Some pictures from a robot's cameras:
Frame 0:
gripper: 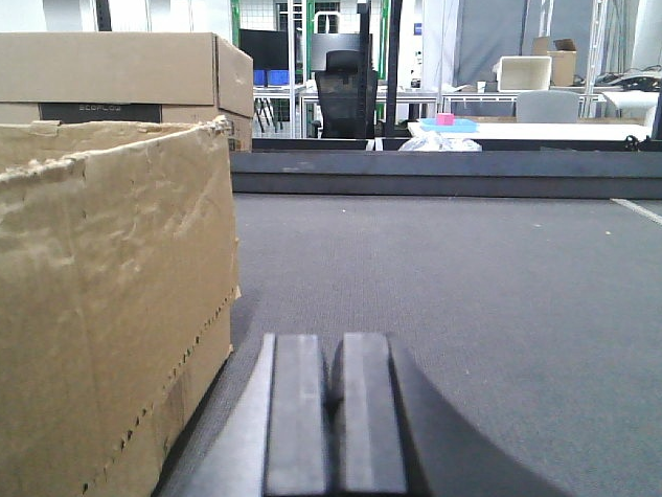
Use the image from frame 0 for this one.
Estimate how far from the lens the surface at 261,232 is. Along the camera's viewing axis, the surface at 261,232 is 775 mm out.
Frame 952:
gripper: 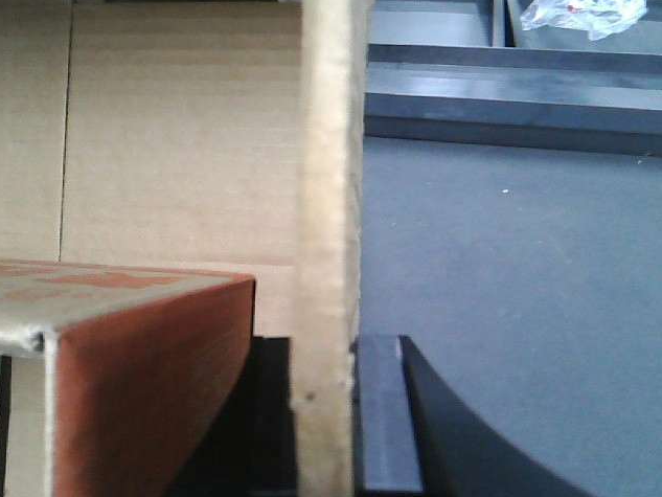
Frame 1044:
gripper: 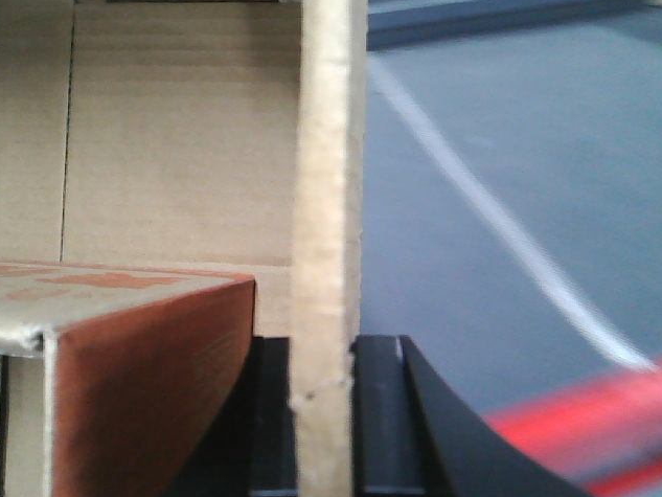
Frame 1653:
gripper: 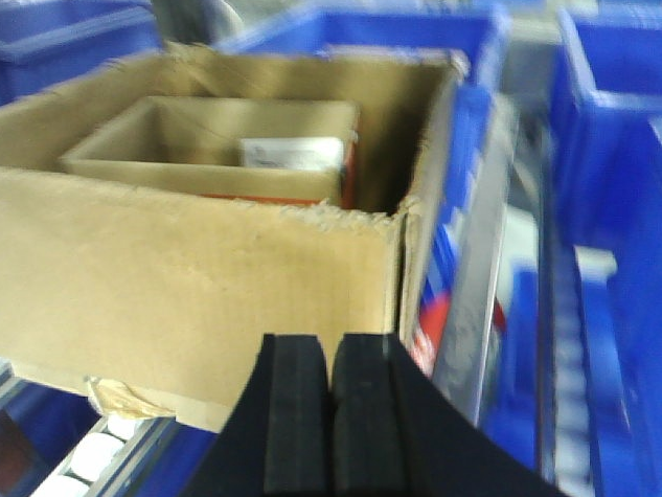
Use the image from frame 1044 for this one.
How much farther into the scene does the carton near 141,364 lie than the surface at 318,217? From the viewpoint, the carton near 141,364 is farther than the surface at 318,217 by approximately 41 mm.
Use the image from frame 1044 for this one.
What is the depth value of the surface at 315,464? The scene depth at the surface at 315,464 is 73 mm.
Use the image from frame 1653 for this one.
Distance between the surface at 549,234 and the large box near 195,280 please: Taking depth into account, the surface at 549,234 and the large box near 195,280 are 457 mm apart.
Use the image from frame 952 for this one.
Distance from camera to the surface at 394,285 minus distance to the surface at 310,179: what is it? The additional distance from the camera to the surface at 394,285, beyond the surface at 310,179, is 538 mm.
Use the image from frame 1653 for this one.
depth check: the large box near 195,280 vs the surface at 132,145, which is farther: Given the large box near 195,280 and the surface at 132,145, the farther one from the lens is the surface at 132,145.
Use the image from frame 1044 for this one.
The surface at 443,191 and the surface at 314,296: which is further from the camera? Of the surface at 443,191 and the surface at 314,296, the one sitting further away is the surface at 443,191.
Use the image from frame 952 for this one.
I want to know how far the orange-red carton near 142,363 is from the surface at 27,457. The real-world distance between the orange-red carton near 142,363 and the surface at 27,457 is approximately 181 mm.
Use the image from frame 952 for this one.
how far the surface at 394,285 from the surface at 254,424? The surface at 394,285 and the surface at 254,424 are 536 mm apart.
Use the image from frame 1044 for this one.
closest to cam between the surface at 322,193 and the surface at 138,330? Looking at the surface at 322,193 and the surface at 138,330, what sits nearer the lens is the surface at 322,193.
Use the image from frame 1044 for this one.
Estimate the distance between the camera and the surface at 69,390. Looking through the camera, the surface at 69,390 is about 102 mm away.
